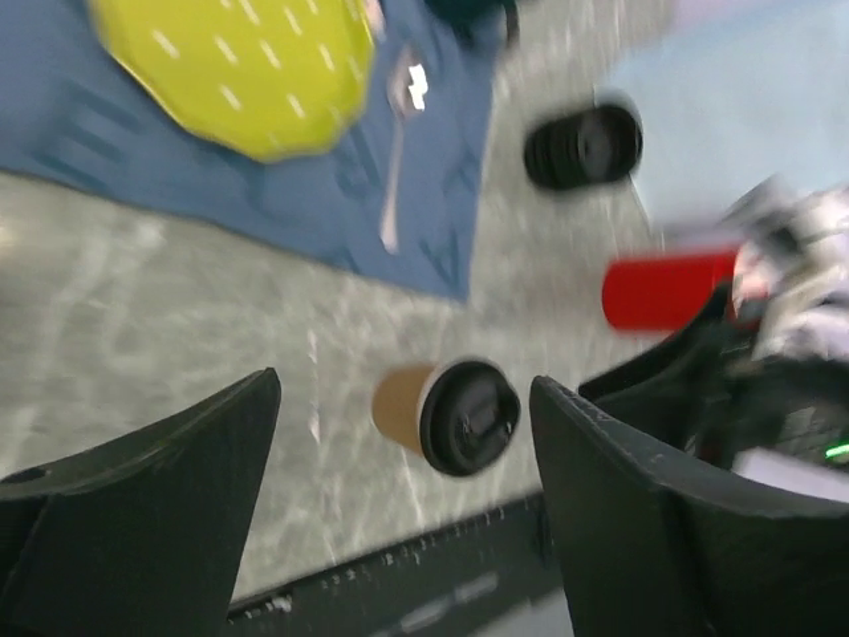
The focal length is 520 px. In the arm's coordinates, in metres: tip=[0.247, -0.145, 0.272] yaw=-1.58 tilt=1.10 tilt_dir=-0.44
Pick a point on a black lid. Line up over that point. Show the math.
Black lid: pixel (472, 408)
Spot straight below the gripper: (177, 366)
Offset right in the image ≈ 0.171 m
Offset up in the image ≈ -0.027 m
Image right, in the arm's axes = (cos(yaw), sin(yaw)) = (cos(-1.58), sin(-1.58)) = (-0.009, -1.000)
Image up, in the arm's axes = (-sin(yaw), cos(yaw)) = (1.000, -0.009)
Move = offset right × image right + offset up × image up = 0.171 × (-0.009, -1.000) + (-0.027) × (1.000, -0.009) = (-0.029, -0.171) m
Goal = tip + move = (0.247, -0.145) + (-0.029, -0.171) = (0.218, -0.316) m
Length of the move = √((-0.029)² + (-0.171)²) = 0.173 m
Lined up to begin with (within 0.02 m)? 0.173 ≥ 0.02, so no
